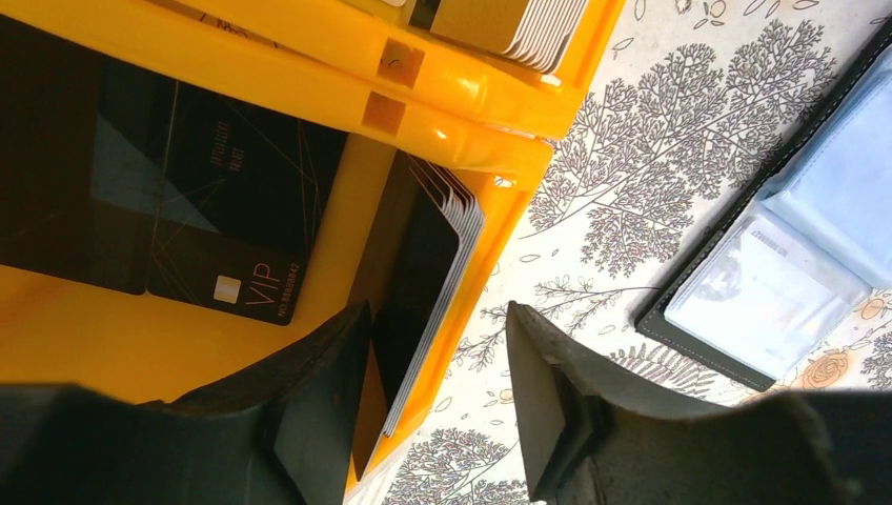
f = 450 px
Q: I'd like the distance from the camera to the card holder @ (732, 365). Give it in inches. Roughly is fine.
A: 9 inches or so.
Q: Is the card holder @ (732, 365) on the left or right of the gripper as seen in the photo?
A: Confirmed: right.
